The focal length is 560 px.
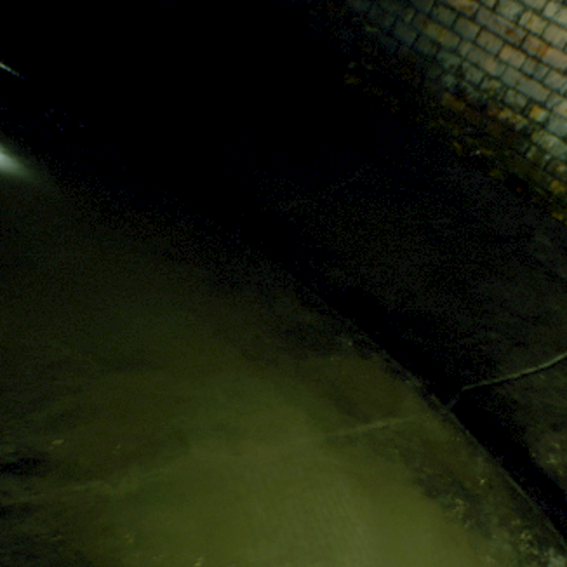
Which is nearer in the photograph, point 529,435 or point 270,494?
point 270,494

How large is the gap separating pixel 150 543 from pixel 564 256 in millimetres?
2920

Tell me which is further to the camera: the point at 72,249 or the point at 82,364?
the point at 72,249

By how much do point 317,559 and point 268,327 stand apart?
3.17 feet

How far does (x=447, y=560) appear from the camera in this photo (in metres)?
1.34

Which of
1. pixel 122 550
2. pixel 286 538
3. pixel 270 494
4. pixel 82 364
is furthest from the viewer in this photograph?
pixel 82 364

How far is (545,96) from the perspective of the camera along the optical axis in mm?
3300

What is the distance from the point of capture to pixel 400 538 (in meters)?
1.34

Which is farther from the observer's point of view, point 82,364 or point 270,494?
point 82,364

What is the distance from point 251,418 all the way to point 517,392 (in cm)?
129

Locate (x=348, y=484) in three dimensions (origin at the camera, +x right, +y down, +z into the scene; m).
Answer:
(0.18, 0.55, 1.43)

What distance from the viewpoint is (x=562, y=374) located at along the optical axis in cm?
251

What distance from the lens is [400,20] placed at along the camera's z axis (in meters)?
3.58

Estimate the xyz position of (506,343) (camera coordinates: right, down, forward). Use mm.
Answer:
(1077, 304, 2587)

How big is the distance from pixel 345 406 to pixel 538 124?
2.40 m

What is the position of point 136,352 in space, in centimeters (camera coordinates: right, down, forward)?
(-39, 20, 153)

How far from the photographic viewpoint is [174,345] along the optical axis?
5.38 ft

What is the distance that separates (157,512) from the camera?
3.57 ft

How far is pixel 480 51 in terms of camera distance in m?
3.43

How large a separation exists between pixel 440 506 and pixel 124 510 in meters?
0.93

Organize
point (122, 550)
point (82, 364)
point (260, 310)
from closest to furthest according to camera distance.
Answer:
point (122, 550), point (82, 364), point (260, 310)

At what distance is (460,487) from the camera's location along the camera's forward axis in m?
1.67

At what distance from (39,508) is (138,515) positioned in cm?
18
